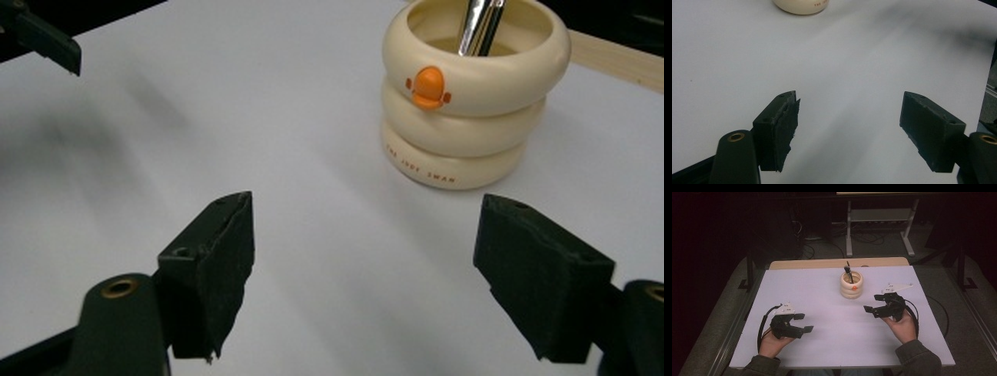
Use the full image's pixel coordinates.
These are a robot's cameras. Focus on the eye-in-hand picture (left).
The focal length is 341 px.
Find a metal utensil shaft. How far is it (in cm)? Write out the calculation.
Pixel: (479, 24)
Edges: (463, 23), (495, 31)
Span in the image = sqrt((495 - 463)^2 + (31 - 23)^2) = 33 px
Physical span: about 1.9 cm
Distance from the camera = focal length * physical span / span in the image = 341 * 1.9 / 33 = 19.6 cm
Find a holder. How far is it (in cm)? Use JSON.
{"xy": [472, 94], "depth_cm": 16.9}
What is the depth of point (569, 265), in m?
0.067
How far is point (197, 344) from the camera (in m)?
0.070
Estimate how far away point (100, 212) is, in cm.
25.9
